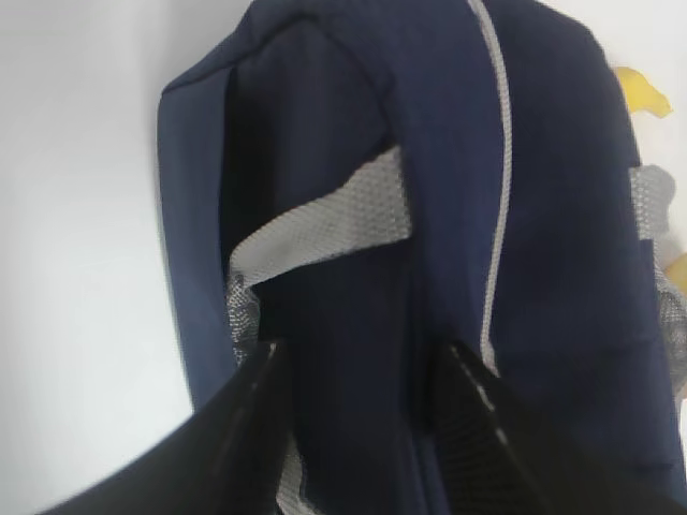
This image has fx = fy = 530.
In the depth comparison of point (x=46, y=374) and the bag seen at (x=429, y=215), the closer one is the bag seen at (x=429, y=215).
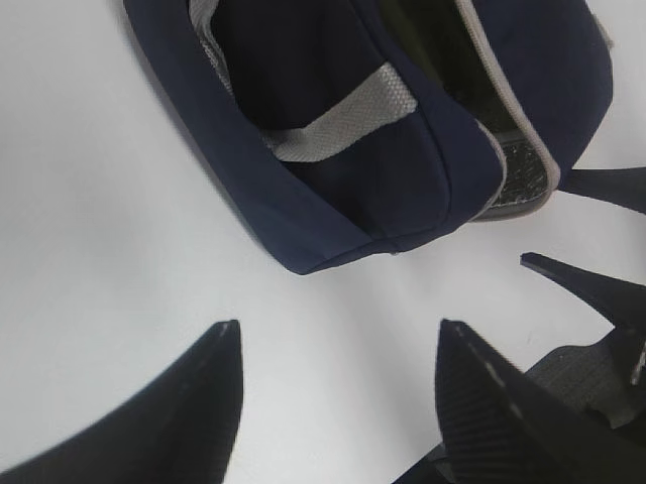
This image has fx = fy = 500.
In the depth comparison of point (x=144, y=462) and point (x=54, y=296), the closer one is point (x=144, y=462).
